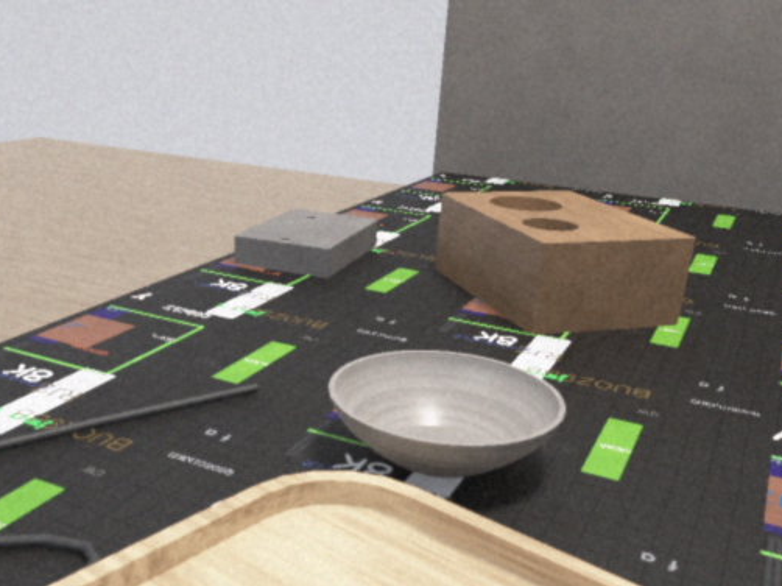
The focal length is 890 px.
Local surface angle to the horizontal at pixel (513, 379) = 66°
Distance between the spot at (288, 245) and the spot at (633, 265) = 25 cm
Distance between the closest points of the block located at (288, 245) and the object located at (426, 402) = 23 cm
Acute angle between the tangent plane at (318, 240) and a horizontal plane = 2°
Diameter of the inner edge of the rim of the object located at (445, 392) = 10 cm
